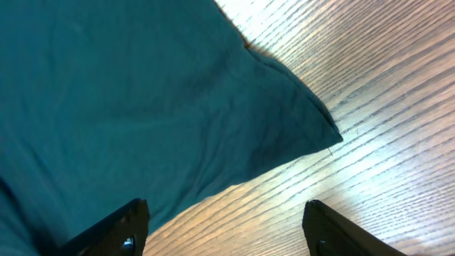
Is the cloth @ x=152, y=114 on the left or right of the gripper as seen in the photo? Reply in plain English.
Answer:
To line up with the cloth @ x=152, y=114, the gripper must shift left.
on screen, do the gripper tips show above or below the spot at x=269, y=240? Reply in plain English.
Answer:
The gripper tips appear above the spot at x=269, y=240 in the picture.
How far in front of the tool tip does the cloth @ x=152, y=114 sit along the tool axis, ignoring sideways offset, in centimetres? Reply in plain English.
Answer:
The remaining forward travel before the fingers are even with the cloth @ x=152, y=114 is 15.1cm.
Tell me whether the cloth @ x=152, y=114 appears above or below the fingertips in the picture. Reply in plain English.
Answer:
The cloth @ x=152, y=114 appears above the fingertips in the picture.
